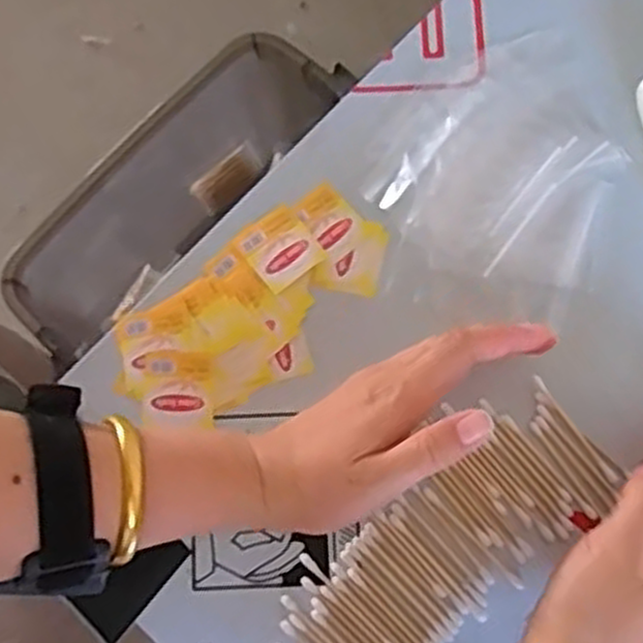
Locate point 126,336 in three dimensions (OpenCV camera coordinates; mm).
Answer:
(-107, 9, 468)

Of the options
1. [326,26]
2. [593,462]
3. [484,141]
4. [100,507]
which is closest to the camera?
[100,507]

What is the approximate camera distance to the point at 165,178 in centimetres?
93.1

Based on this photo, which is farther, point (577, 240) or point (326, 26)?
point (326, 26)

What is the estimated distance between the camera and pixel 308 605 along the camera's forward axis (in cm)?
42.7

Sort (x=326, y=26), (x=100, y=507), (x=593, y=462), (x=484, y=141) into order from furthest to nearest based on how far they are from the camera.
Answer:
(x=326, y=26), (x=484, y=141), (x=593, y=462), (x=100, y=507)

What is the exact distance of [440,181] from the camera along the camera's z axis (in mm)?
466

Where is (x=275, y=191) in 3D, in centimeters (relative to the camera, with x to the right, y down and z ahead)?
(-2.6, -7.5, 48.3)

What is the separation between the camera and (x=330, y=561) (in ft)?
1.41

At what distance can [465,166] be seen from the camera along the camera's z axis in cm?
46.5

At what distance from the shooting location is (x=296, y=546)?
0.44 meters

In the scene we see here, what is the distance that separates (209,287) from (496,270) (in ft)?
0.53

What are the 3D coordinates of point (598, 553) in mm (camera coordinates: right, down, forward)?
(120, 101, 341)

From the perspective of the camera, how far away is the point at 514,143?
465mm

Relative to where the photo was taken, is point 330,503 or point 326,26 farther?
point 326,26

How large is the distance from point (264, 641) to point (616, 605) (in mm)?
188

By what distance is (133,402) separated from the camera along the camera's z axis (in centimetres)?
46.2

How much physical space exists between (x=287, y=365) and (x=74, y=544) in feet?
0.51

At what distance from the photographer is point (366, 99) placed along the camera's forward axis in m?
0.49

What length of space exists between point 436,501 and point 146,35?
79.8 cm

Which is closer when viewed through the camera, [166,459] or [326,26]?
[166,459]

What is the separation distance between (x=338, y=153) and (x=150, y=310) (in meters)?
0.14
